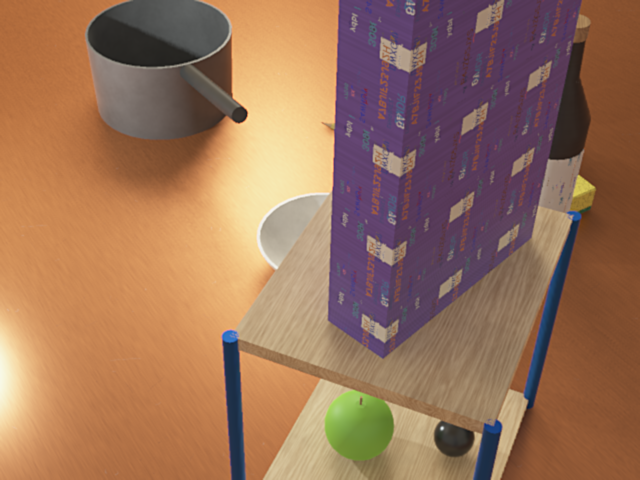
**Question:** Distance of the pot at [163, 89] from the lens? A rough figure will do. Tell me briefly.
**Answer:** Roughly 131 centimetres from the viewpoint.

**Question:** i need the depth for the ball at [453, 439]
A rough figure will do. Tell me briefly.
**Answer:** About 94 centimetres from the camera.

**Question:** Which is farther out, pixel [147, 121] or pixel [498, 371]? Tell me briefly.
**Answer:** Pixel [147, 121] is more distant.

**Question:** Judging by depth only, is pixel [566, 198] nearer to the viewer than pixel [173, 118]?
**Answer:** yes

